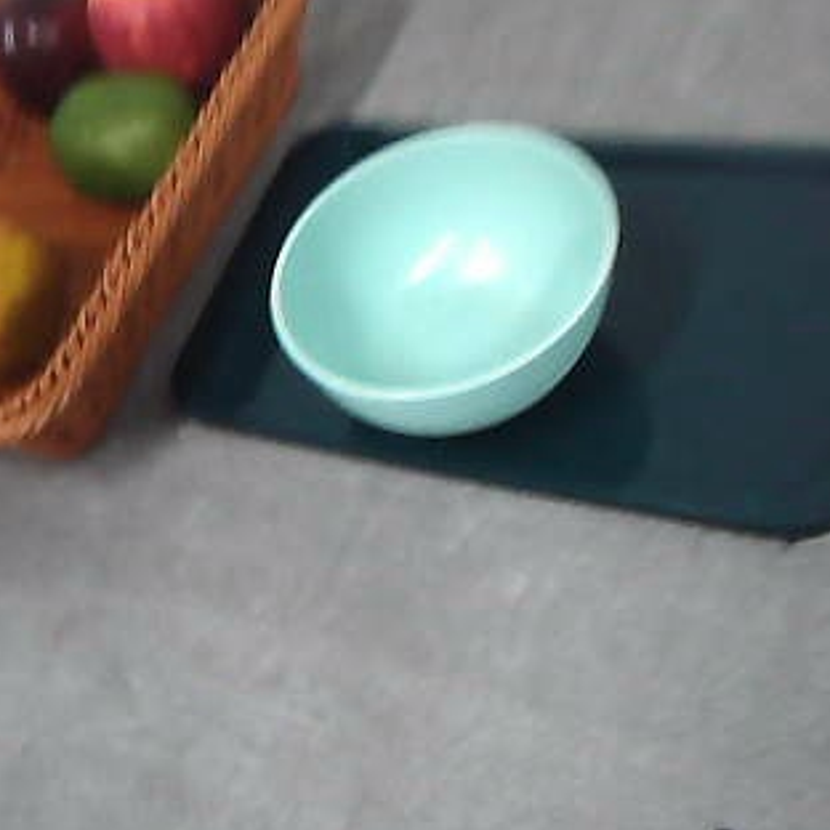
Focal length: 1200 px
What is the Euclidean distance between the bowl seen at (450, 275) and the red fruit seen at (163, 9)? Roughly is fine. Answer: approximately 7 in
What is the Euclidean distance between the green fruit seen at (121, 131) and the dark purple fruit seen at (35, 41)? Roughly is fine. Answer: approximately 3 in
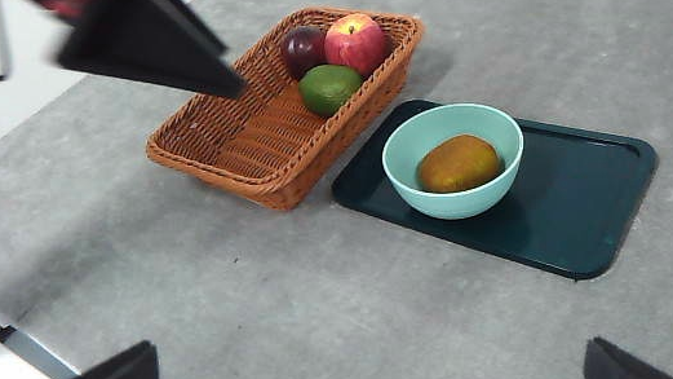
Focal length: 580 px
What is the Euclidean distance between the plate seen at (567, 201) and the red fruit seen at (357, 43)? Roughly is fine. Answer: approximately 11 in
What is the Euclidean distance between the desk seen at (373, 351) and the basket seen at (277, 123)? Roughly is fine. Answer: approximately 13 in
